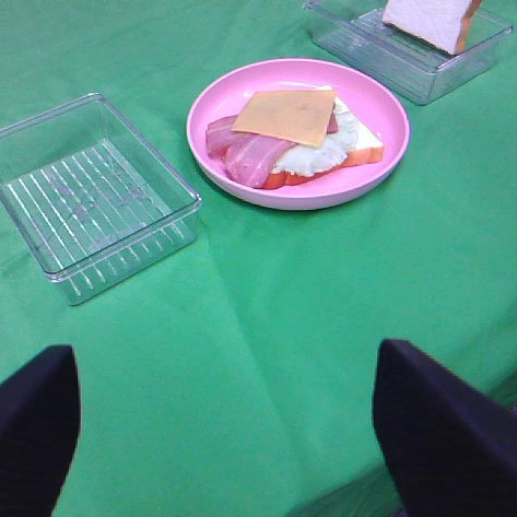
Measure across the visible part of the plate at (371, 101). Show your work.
Real size ≈ 20.8 cm
Opposite edges: (187, 133), (409, 133)
Size in pixels = 409 - 187 = 222 px
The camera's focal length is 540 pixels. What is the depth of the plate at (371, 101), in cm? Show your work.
Distance from the camera = focal length · real size / size in pixels = 540 · 20.8 / 222 = 50.6 cm
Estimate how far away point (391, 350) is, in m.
0.111
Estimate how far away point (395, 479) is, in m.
0.110
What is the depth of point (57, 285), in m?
0.417
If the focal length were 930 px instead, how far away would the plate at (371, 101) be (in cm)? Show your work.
Distance from the camera = focal length · real size / size in pixels = 930 · 20.8 / 222 = 87.1 cm
